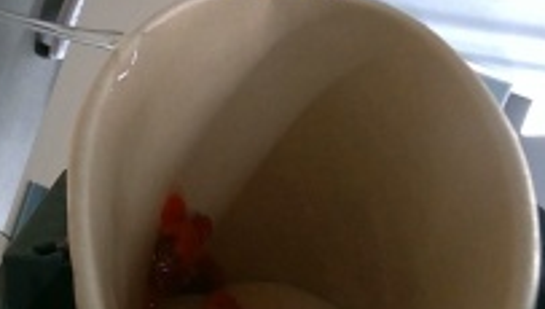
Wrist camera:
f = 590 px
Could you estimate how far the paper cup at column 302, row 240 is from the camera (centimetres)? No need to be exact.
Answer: 14 centimeters
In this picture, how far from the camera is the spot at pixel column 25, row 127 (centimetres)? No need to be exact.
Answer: 203 centimeters
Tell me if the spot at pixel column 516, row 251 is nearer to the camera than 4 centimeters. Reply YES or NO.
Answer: NO
